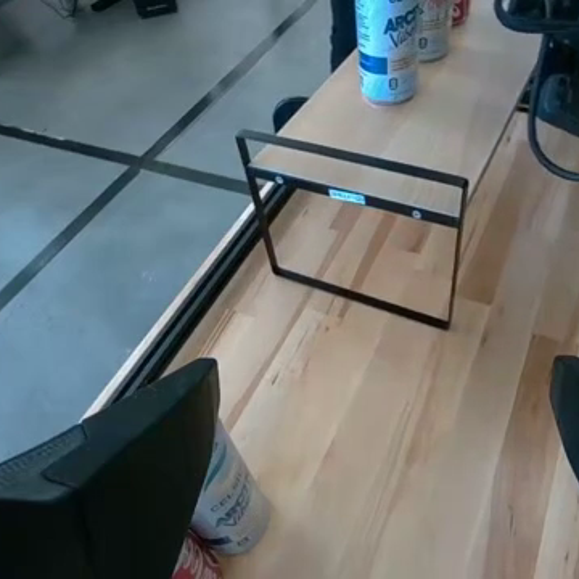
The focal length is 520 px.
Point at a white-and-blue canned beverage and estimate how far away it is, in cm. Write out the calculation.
Pixel: (394, 34)
Endpoints: (359, 52), (417, 52)
Apparent size = 417 - 359 = 58 px
True size ≈ 5.4 cm
Distance = focal length × true size / apparent size = 520 × 5.4 / 58 = 48.4 cm
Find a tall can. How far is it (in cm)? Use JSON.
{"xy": [435, 34], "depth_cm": 52.7}
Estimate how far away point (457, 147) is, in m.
0.45
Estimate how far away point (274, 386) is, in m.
0.49
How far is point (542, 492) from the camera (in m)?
0.40
